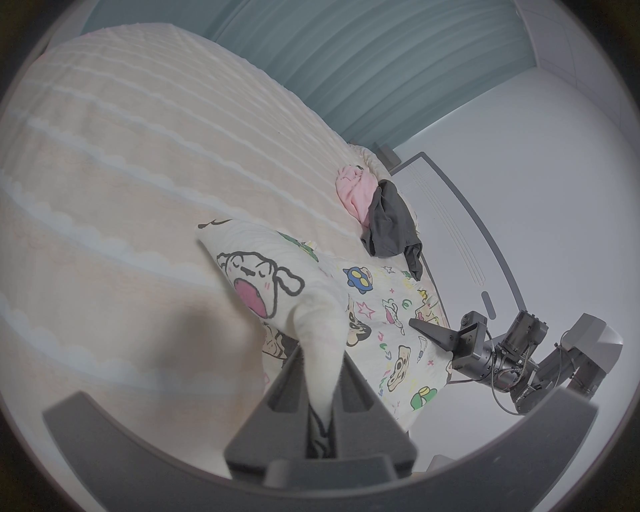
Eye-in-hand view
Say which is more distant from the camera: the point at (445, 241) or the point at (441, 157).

the point at (441, 157)

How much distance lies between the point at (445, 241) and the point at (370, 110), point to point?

roughly 1207 millimeters

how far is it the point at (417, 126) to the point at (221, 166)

roughly 1886 millimeters

